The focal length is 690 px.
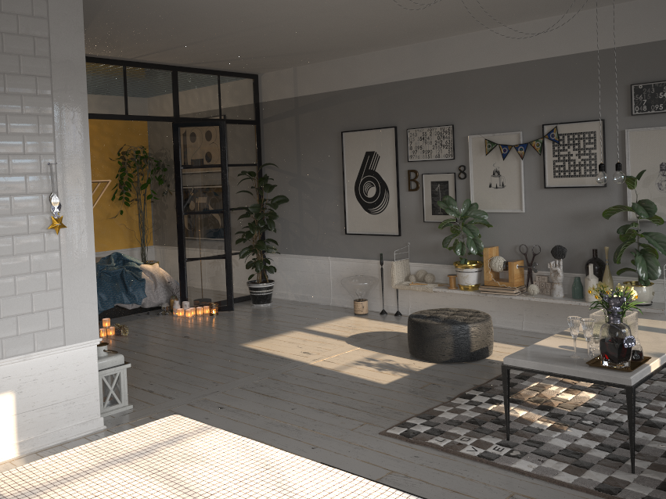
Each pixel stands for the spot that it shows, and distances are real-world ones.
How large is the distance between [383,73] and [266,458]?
631cm

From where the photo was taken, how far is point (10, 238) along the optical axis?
4.07 metres

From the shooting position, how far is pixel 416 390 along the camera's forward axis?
5.17 meters

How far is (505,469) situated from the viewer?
379 centimetres

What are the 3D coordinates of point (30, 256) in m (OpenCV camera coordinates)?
(-1.83, 0.04, 4.17)

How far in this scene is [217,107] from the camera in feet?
28.4

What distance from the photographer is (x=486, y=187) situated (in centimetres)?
702

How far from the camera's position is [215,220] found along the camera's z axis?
8.33 metres

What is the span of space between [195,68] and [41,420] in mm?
5216

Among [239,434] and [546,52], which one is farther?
[546,52]

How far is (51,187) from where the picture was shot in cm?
423

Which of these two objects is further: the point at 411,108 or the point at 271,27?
the point at 411,108

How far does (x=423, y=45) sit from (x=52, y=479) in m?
6.34

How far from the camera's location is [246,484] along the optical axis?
74.1 inches

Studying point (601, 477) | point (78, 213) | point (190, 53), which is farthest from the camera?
point (190, 53)

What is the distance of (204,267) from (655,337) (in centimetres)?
535

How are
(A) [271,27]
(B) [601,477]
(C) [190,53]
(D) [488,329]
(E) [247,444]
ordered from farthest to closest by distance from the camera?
(C) [190,53], (A) [271,27], (D) [488,329], (B) [601,477], (E) [247,444]

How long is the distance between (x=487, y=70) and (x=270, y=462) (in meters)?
5.70

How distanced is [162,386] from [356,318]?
2.81 m

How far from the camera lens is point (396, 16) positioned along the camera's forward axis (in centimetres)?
606

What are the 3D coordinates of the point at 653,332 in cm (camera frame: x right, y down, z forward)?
(204, 53, 451)

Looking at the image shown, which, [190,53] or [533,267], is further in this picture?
[190,53]

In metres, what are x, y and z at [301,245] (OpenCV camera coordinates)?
(-0.40, -0.06, 8.90)
